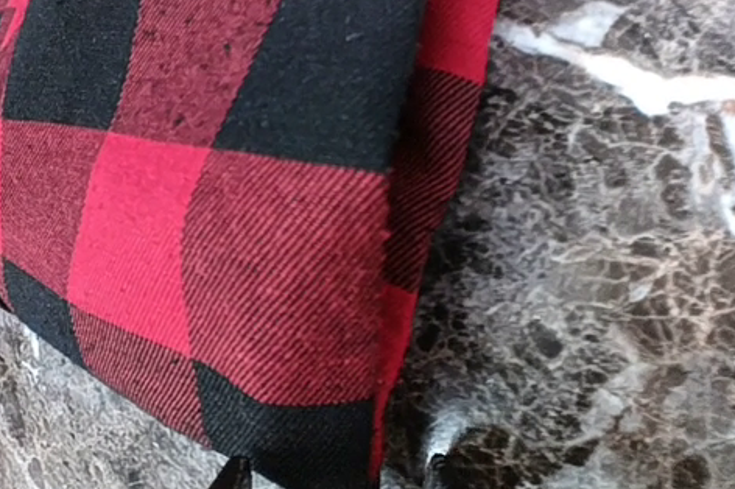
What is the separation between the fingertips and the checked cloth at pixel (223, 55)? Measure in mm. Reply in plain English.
The gap between the jaw tips and the checked cloth at pixel (223, 55) is about 83 millimeters.
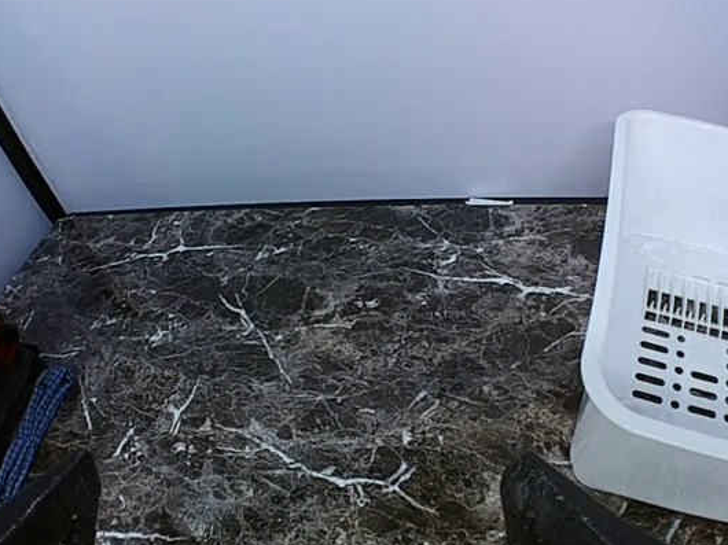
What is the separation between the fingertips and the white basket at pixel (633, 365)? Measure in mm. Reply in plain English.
The gap between the jaw tips and the white basket at pixel (633, 365) is about 393 millimeters.
